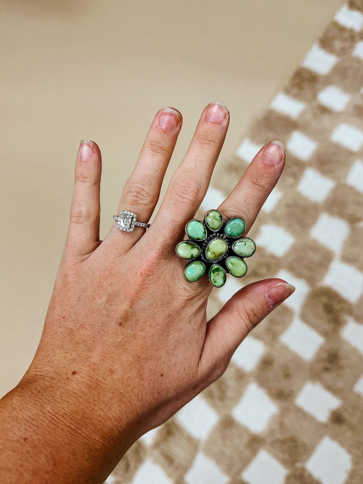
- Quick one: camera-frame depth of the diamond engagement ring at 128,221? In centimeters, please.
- ~27.4 centimeters
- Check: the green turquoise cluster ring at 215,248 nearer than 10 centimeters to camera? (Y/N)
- N
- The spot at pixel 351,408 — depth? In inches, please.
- ~14.3 inches
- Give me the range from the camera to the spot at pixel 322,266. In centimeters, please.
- ~39.0 centimeters
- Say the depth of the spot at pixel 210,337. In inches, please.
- ~10.6 inches
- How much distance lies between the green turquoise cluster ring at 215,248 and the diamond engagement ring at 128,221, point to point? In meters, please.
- ~0.058 meters
